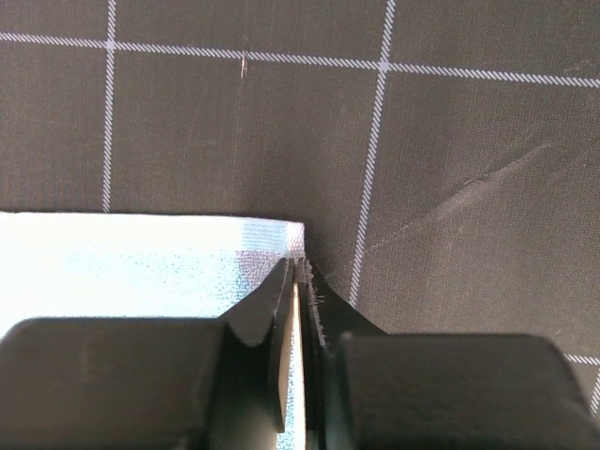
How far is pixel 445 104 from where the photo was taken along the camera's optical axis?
0.137m

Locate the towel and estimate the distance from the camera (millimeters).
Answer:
(141, 253), 152 millimeters

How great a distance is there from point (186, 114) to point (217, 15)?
0.039 meters

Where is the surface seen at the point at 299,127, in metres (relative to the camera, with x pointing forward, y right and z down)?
(0.142, -0.001, -0.037)

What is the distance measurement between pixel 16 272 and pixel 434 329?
0.587ft

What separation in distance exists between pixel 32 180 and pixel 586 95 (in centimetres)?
22.1

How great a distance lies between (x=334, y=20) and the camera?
13.5 cm

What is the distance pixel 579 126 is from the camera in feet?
0.440

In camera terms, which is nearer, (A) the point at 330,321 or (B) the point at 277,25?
(A) the point at 330,321

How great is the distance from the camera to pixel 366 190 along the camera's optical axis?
0.144 m

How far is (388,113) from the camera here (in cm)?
13.9

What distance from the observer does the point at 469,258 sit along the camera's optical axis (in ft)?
0.473

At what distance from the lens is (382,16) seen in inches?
5.27

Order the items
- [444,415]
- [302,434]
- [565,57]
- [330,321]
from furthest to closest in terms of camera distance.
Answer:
1. [302,434]
2. [565,57]
3. [330,321]
4. [444,415]

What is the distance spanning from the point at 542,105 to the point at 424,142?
44 mm

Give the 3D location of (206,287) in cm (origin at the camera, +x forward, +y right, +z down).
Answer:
(15.1, -3.9, 2.6)

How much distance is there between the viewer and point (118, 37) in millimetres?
142

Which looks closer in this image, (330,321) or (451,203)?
(330,321)
